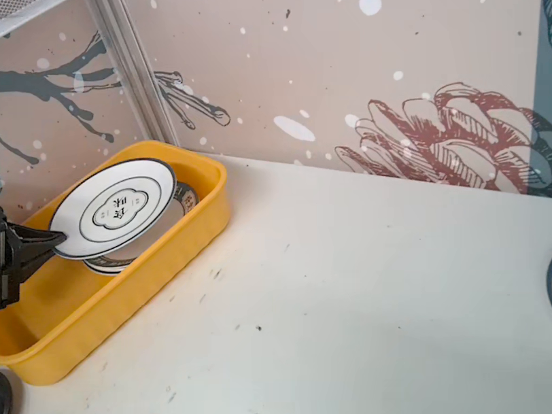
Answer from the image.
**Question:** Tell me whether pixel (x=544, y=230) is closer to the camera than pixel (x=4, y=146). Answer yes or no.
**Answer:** yes

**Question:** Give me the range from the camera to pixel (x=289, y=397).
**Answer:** 425 mm

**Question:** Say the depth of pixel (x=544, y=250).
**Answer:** 492 mm

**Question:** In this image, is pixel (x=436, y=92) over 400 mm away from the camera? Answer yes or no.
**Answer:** yes

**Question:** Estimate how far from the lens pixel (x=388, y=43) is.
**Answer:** 543 mm

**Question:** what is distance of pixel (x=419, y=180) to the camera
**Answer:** 624 mm

